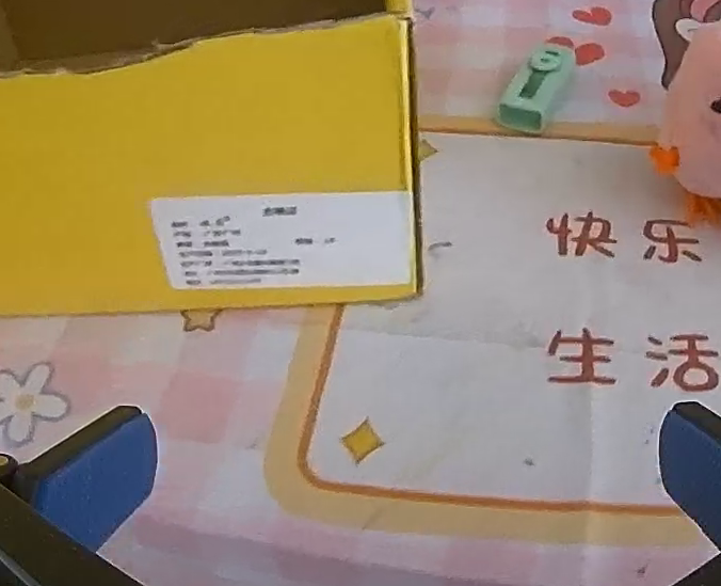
(1) How far away does the yellow cardboard box at 109,167 sit from the point where this was shot?
A: 0.405m B: 0.250m
Solution: B: 0.250m
(2) How far away does pixel 76,330 sit from the point where this was shot?
A: 0.633m B: 2.884m C: 0.296m D: 1.351m
Solution: C: 0.296m
(3) How far away does pixel 677,439 sit from the point where this was shot?
A: 0.079m B: 0.049m C: 0.127m
Solution: C: 0.127m
(4) How far away does pixel 241,429 sit from the point where this was shot?
A: 0.152m B: 0.452m C: 0.780m D: 0.262m
Solution: D: 0.262m
(5) How far away does pixel 188,429 sit from the point where this was shot?
A: 2.751m B: 1.257m C: 0.263m D: 0.575m
Solution: C: 0.263m
(6) How far away does pixel 614,368 sit from the point where this was shot?
A: 0.057m B: 0.266m C: 0.123m
Solution: B: 0.266m
(7) Checking: how far is pixel 177,240 from my camera right now?
A: 0.551m B: 0.066m C: 0.272m D: 0.134m
Solution: C: 0.272m
(8) Checking: how far is pixel 160,178 from my camera right now?
A: 0.362m B: 0.516m C: 0.177m D: 0.253m
Solution: D: 0.253m
